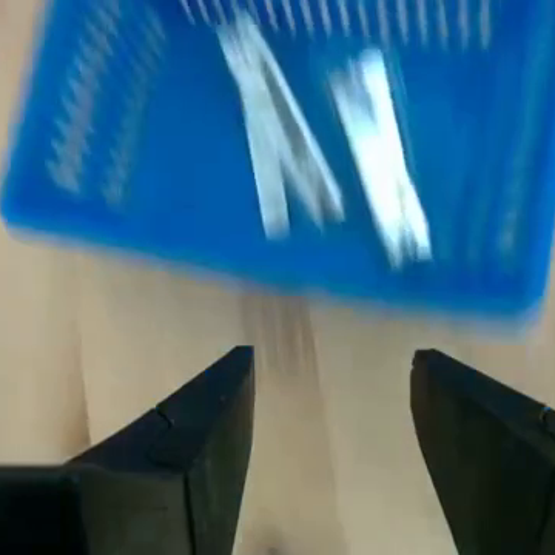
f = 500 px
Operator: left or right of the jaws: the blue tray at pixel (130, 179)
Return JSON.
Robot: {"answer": "left"}
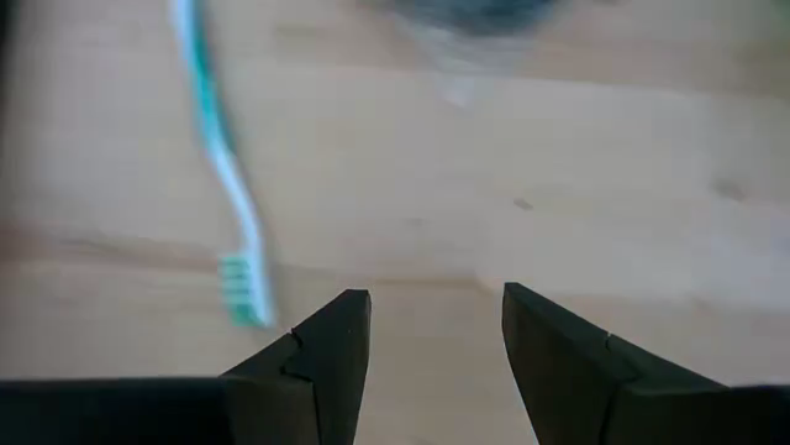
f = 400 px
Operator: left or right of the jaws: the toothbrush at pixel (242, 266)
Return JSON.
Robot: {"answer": "left"}
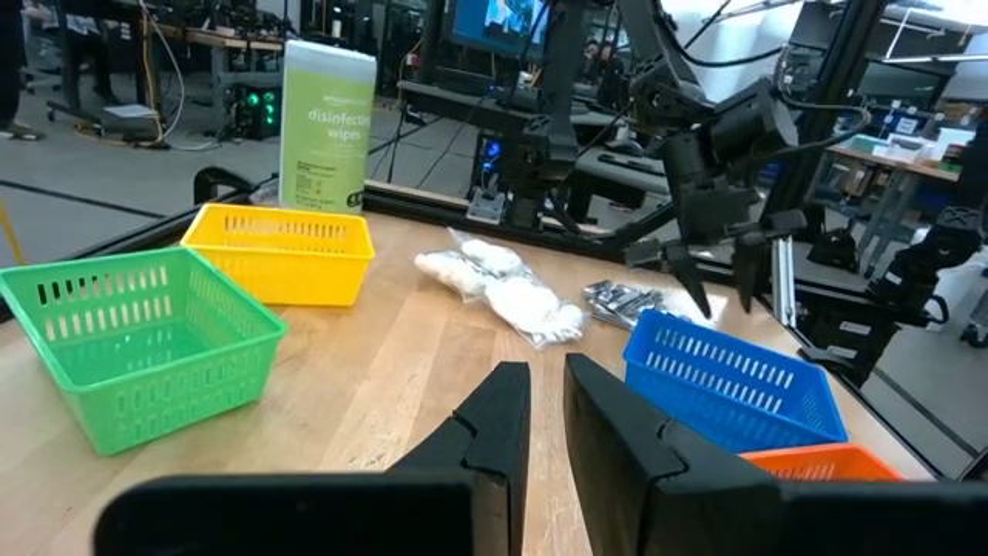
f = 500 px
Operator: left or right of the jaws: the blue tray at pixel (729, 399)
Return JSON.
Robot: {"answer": "right"}
